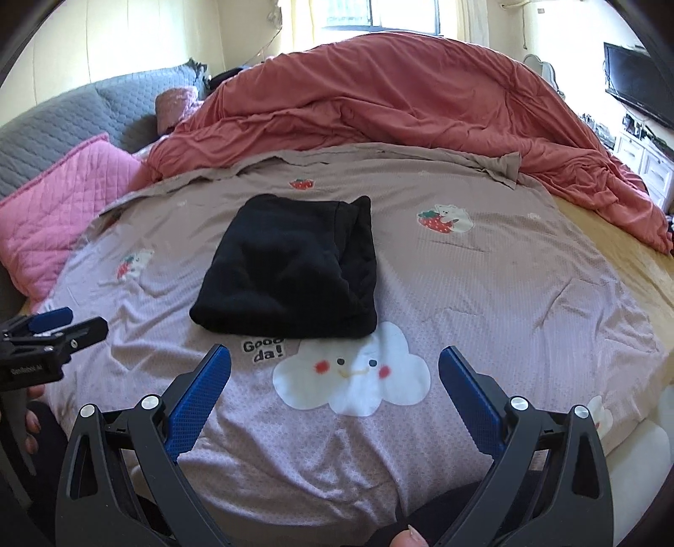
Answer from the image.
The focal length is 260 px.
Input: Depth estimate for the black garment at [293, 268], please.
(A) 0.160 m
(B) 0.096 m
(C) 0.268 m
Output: C
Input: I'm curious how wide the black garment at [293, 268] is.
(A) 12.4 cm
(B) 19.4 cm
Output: B
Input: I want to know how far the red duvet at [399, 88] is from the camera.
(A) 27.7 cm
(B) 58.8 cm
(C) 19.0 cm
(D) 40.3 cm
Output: B
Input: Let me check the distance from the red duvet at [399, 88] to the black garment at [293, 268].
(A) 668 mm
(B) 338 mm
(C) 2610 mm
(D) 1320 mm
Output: A
